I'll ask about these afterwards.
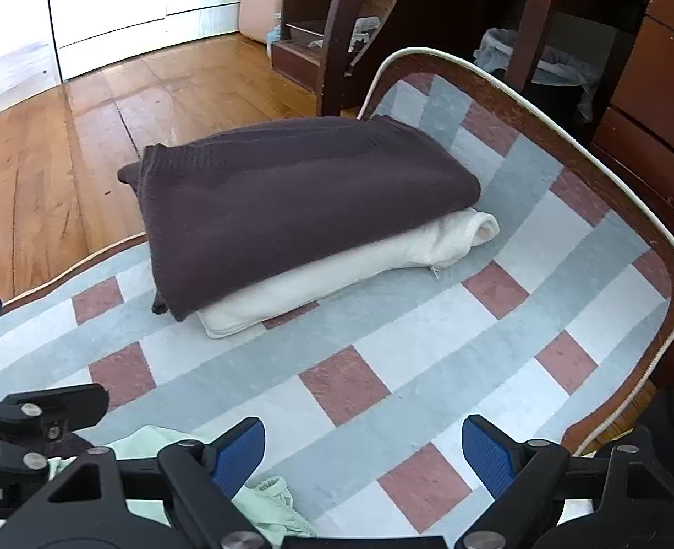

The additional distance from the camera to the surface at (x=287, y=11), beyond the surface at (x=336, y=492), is 0.62 m.
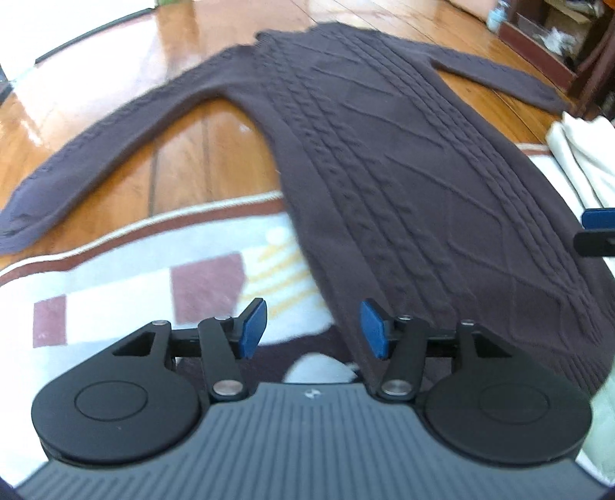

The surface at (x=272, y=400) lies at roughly 0.06 m from the camera.
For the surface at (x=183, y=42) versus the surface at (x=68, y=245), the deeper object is the surface at (x=183, y=42).
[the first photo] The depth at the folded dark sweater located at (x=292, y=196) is 0.43 m.
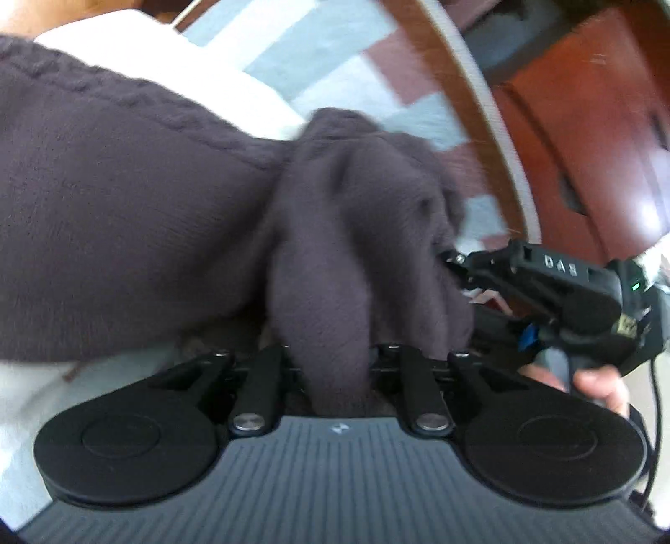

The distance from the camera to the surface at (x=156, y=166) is 0.12 m.
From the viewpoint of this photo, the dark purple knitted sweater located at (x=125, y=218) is 0.11 m away.
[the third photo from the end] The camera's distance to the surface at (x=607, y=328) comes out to 0.43 m.
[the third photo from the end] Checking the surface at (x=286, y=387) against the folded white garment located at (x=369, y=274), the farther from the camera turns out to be the folded white garment located at (x=369, y=274).
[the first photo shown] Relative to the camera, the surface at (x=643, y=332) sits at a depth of 0.41 m.
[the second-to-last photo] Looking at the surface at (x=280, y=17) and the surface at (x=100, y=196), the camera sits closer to the surface at (x=100, y=196).
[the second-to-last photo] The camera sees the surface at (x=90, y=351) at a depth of 0.21 m.
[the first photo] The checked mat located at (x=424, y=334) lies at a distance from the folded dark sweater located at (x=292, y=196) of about 0.21 m.
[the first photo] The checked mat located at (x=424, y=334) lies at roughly 0.45 m from the camera.
